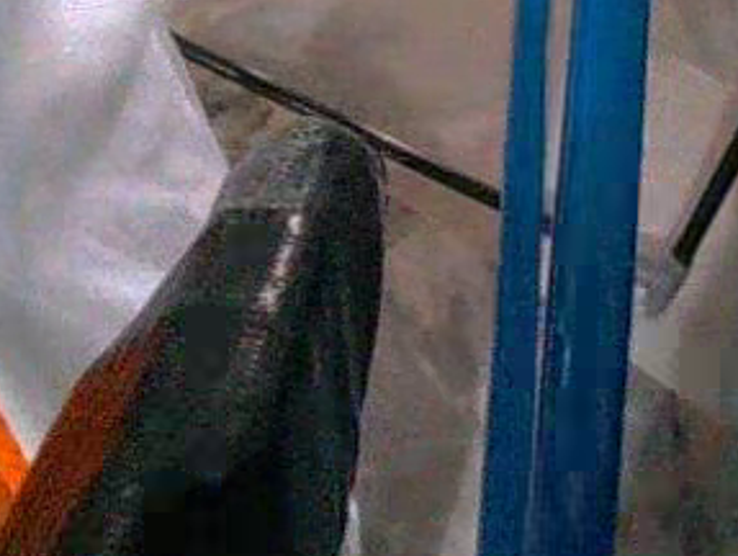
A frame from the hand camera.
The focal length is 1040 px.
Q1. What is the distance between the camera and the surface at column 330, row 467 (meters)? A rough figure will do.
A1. Maybe 0.08 m.

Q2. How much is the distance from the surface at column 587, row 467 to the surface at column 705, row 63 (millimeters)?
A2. roughly 999 mm

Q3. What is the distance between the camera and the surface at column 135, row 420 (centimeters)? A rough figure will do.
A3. It's about 6 cm away.

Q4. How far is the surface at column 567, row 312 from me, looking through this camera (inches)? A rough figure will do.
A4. I'd estimate 3 in.

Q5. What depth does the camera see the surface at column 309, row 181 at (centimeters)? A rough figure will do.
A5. I'd estimate 9 cm.

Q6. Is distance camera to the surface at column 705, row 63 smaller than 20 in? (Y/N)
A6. N

